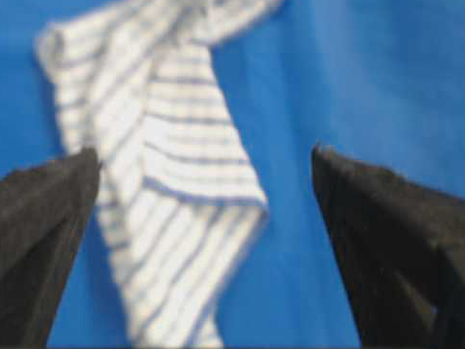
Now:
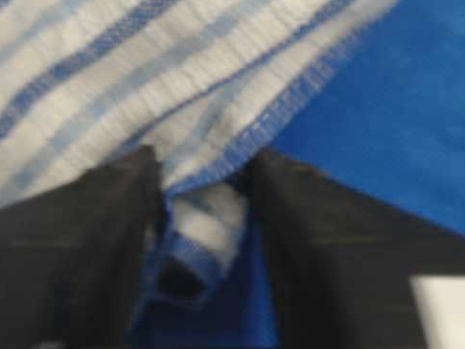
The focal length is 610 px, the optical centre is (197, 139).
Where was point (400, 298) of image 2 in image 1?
on the gripper
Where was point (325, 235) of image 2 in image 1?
on the gripper
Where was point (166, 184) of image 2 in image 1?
moved
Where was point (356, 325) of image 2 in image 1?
on the gripper
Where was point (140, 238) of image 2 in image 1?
on the gripper
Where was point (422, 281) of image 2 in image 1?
on the gripper
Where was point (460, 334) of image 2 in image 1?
on the gripper
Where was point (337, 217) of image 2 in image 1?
on the gripper
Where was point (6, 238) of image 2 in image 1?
on the gripper
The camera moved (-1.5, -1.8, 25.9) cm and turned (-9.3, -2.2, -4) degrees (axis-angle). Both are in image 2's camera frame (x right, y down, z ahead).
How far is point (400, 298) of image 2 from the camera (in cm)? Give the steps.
Same point in image 1: it moves with the camera, so can't triangulate
Estimated depth ≈ 7.5 cm
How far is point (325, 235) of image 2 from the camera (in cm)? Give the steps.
Same point in image 1: it moves with the camera, so can't triangulate
Estimated depth ≈ 9.5 cm
